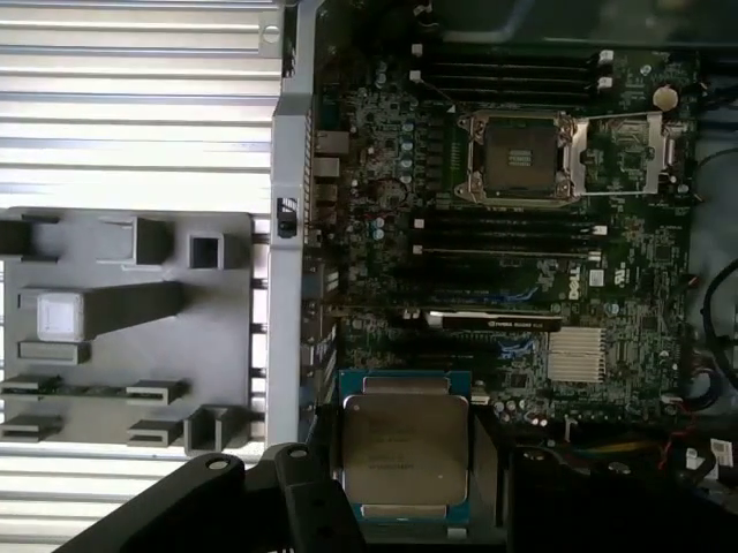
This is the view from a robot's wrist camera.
Operator: Camera-to-cpu @ (x=405, y=452) range? In cm, please.
Robot: Somewhere near 15.6 cm.
Operator: Camera-to-point (x=556, y=403) range? In cm, please.
Robot: Somewhere near 37.8 cm.
Operator: Camera-to-point (x=118, y=80) range? In cm, please.
Robot: Somewhere near 39.2 cm.
